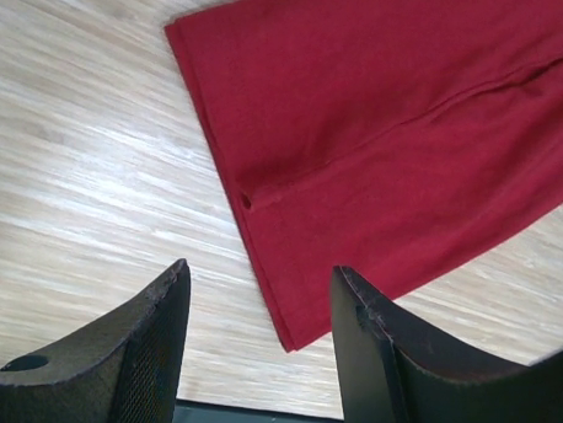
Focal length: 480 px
- How far back from the lens is point (412,33)? Don't use digits.
- Twenty-eight centimetres
- Is point (387,4) more distant from the camera than 50 centimetres? Return a boolean.
- False
- Okay, point (210,396) versus point (103,279): which one's closer to the camera?
- Point (103,279)
- Let me know whether point (322,229) is farther from the camera than 60 centimetres. Return a boolean.
- False
- Check: point (55,312) nearer than 50 centimetres to camera? Return a boolean.
- True
